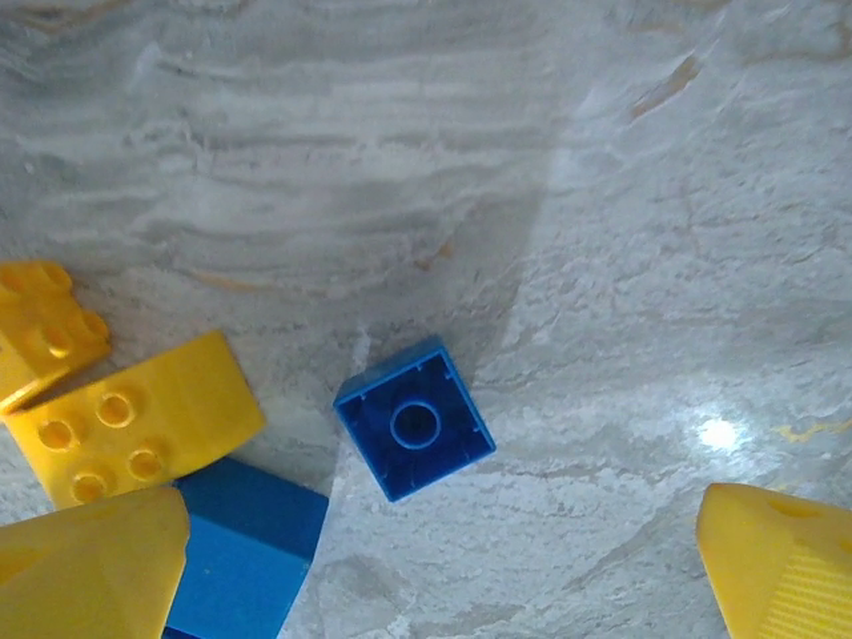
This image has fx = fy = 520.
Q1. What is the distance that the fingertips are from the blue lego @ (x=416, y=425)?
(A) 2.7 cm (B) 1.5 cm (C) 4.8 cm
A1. C

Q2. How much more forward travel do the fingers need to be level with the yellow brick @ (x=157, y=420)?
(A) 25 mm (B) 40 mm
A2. B

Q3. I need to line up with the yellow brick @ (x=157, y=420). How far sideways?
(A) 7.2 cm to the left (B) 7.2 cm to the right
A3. A

